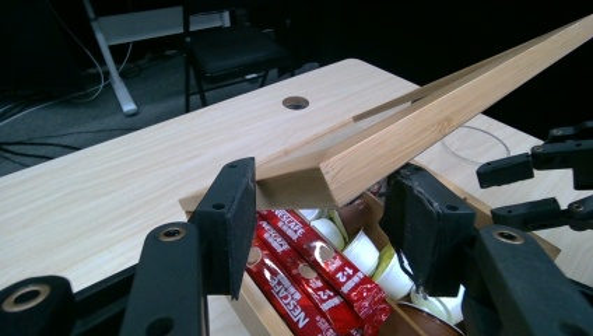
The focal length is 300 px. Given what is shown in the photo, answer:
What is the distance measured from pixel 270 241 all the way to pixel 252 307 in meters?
0.055

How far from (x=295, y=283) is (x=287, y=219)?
58 millimetres

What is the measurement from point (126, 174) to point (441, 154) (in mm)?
452

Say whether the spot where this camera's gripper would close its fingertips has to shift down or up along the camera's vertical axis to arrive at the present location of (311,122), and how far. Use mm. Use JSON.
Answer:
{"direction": "up", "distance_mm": 84}

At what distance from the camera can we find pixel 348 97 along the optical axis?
583mm

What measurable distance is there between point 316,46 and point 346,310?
1780 millimetres

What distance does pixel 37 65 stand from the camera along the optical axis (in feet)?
4.656

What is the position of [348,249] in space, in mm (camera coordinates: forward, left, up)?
(269, -46, -72)

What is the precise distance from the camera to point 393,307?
0.695ft

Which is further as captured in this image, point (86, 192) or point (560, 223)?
point (86, 192)

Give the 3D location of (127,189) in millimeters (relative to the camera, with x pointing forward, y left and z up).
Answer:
(387, 216, -28)

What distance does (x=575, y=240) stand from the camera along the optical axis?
350mm

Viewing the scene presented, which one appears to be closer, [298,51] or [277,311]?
[277,311]

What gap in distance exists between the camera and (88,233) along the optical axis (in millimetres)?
336

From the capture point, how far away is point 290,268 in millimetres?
229

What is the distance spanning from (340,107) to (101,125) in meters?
1.509

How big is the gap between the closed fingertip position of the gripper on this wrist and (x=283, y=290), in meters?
0.130

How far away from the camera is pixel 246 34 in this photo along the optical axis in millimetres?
1424

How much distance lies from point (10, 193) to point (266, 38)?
1200 millimetres

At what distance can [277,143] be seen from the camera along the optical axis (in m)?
0.470

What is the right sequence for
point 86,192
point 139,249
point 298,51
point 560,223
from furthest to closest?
point 298,51
point 86,192
point 139,249
point 560,223

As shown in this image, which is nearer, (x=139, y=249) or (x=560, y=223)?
(x=560, y=223)

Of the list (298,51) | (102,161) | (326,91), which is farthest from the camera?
(298,51)

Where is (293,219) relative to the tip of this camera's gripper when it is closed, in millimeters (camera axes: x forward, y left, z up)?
(147, 13, -36)

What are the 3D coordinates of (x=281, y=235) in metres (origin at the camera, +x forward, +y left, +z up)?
(0.254, 0.012, -0.057)

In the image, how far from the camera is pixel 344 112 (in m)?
0.540

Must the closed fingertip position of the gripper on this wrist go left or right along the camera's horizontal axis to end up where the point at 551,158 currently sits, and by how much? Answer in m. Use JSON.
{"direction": "right", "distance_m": 0.192}
